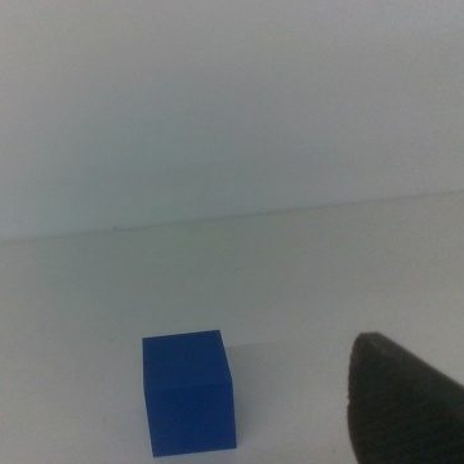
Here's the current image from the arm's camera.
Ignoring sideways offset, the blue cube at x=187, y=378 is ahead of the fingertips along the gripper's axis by 170 millimeters.
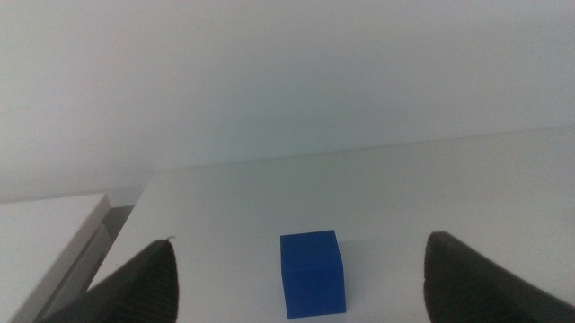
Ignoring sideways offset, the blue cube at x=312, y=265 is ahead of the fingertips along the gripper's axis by 169 millimeters.
